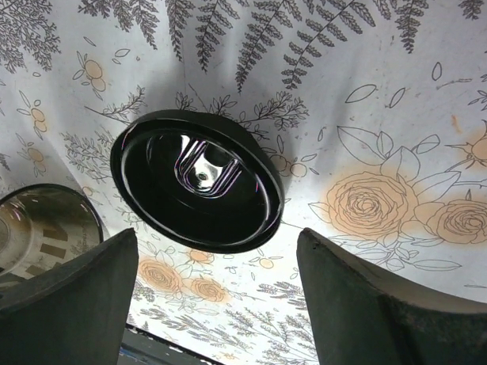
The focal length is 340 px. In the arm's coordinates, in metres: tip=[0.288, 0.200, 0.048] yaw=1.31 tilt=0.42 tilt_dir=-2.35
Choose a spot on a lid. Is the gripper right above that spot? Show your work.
Lid: at (195, 175)
Where the gripper would land: (241, 190)
Offset right in the image ≈ -0.026 m
Offset up in the image ≈ 0.003 m
Image right, in the arm's axes = (cos(yaw), sin(yaw)) = (cos(1.31), sin(1.31)) = (0.258, 0.966)
Image up, in the arm's axes = (-sin(yaw), cos(yaw)) = (-0.966, 0.258)
Move = offset right × image right + offset up × image up = -0.026 × (0.258, 0.966) + 0.003 × (-0.966, 0.258) = (-0.010, -0.024) m
Goal = tip + move = (0.288, 0.200) + (-0.010, -0.024) = (0.278, 0.176) m
Length of the move = √((-0.010)² + (-0.024)²) = 0.026 m
Lined up (within 0.02 m)? 0.026 ≥ 0.02, so no
